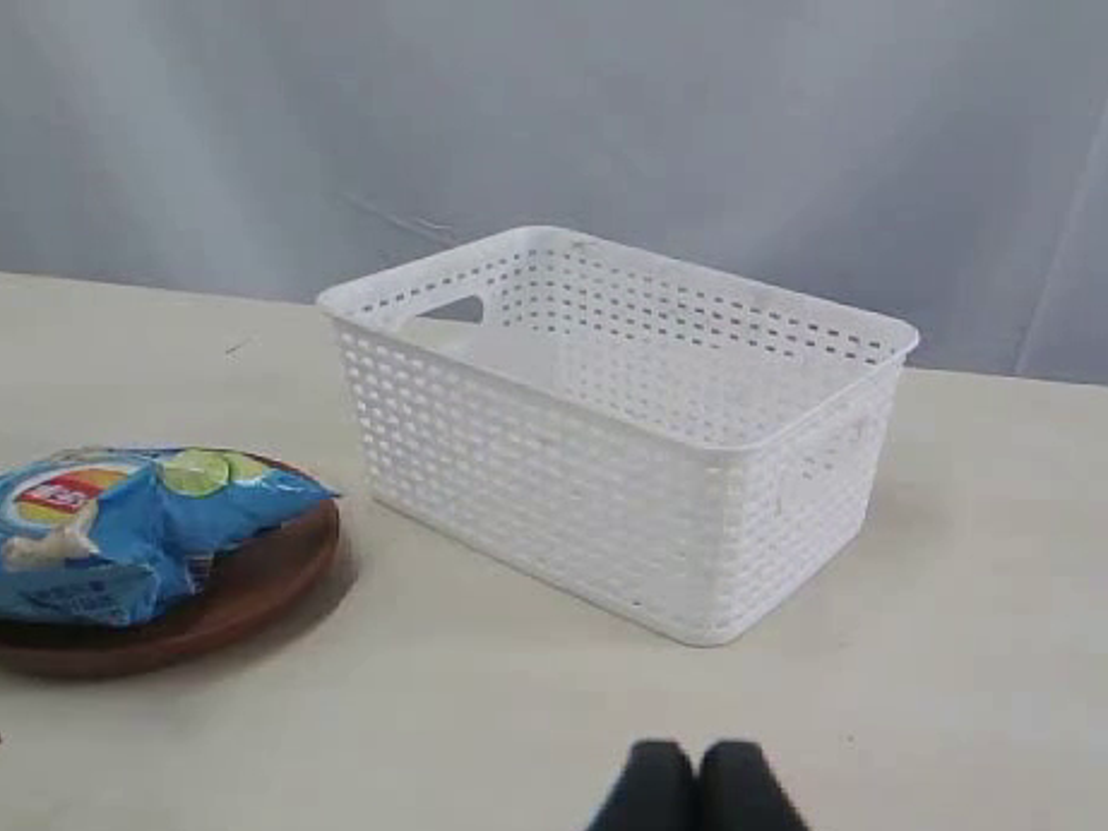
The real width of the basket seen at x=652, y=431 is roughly 22.8 centimetres.
